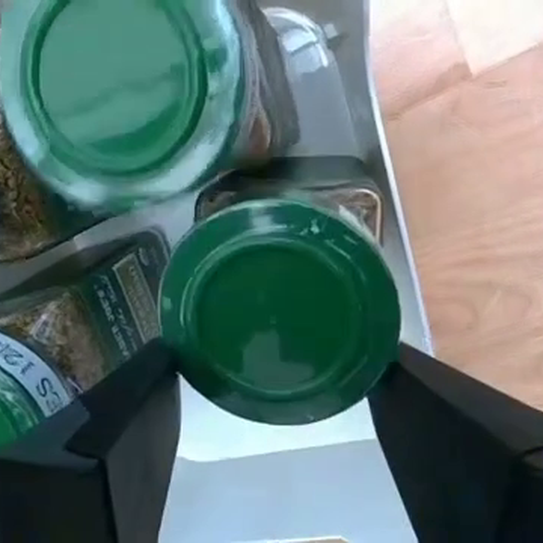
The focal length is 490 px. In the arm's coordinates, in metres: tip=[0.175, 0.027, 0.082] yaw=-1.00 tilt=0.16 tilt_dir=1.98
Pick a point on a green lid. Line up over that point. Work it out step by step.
Green lid: pixel (190, 355)
Spot straight below the gripper: (267, 361)
Offset right in the picture ≈ -0.012 m
Offset up in the picture ≈ 0.010 m
Picture right, in the arm's axes = (cos(yaw), sin(yaw)) = (cos(-1.00), sin(-1.00)) = (0.540, -0.841)
Picture up, in the arm's axes = (-sin(yaw), cos(yaw)) = (0.841, 0.540)
Move = offset right * picture right + offset up * picture up = -0.012 * (0.540, -0.841) + 0.010 * (0.841, 0.540) = (0.002, 0.015) m
New position = tip + move = (0.175, 0.027) + (0.002, 0.015) = (0.177, 0.042) m
Distance to move = sqrt(0.002^2 + 0.015^2) = 0.015 m
Lined up before moving (within 0.02 m)? 0.015 < 0.02, so yes
